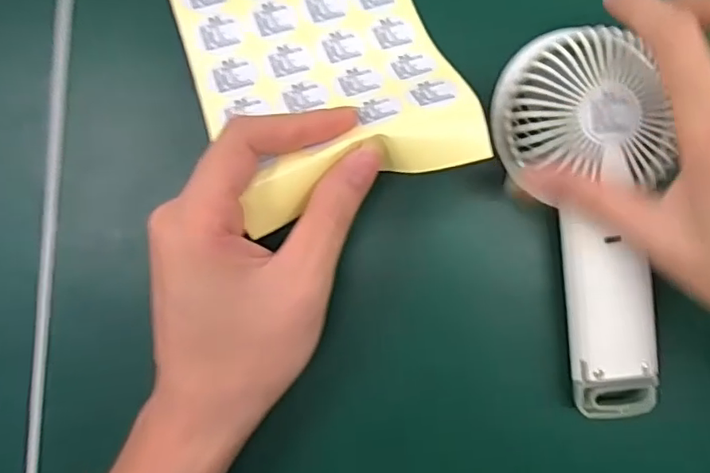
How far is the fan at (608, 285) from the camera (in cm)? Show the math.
Opposite edges: (536, 38), (651, 411)
True size: about 18.4 cm
Size in the image = sqrt((651 - 536)^2 + (411 - 38)^2) = 390 px
Focal length: about 580 px
Distance from the camera = focal length * true size / size in the image = 580 * 18.4 / 390 = 27.4 cm
